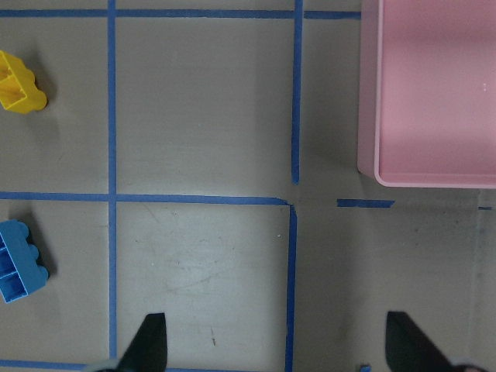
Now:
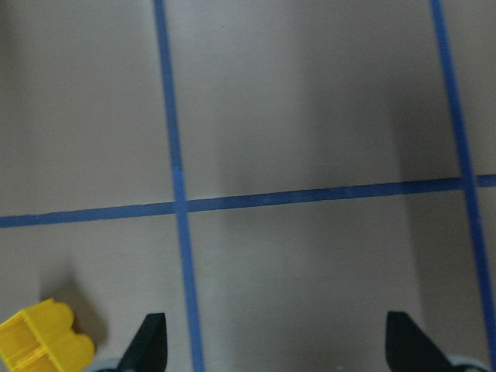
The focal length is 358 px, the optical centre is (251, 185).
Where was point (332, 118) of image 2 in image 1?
out of view
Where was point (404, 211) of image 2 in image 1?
out of view
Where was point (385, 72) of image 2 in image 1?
out of view
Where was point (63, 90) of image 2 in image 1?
out of view
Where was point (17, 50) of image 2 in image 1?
out of view
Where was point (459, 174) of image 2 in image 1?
out of view
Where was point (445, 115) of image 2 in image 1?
out of view
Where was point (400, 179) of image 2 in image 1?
out of view
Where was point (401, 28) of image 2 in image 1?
out of view
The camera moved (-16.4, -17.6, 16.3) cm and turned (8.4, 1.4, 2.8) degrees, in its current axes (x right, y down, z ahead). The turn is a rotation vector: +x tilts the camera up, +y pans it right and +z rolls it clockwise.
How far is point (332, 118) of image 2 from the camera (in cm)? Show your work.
Same point in image 1: out of view, so can't triangulate
Depth by eye ≈ 28.2 cm
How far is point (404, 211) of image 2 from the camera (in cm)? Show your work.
Same point in image 1: out of view, so can't triangulate
Depth by eye ≈ 27.6 cm
